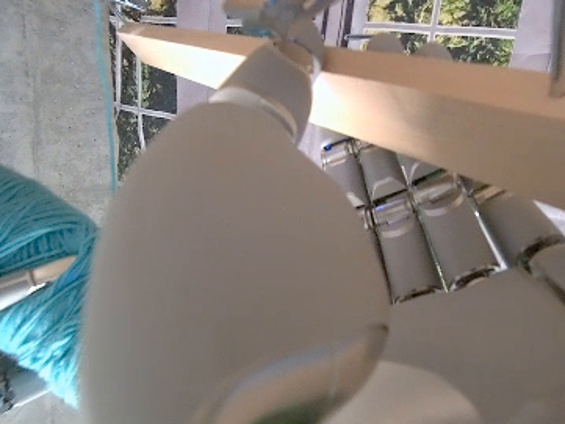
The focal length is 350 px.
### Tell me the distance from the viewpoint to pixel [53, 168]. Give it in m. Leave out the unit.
1.069

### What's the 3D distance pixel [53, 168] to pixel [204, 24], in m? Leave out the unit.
0.564

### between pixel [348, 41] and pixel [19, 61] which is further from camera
pixel [19, 61]

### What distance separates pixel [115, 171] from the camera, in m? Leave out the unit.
1.129

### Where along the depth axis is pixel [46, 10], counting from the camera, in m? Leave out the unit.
0.975

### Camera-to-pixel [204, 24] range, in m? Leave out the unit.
0.806

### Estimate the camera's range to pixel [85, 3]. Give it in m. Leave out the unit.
1.022

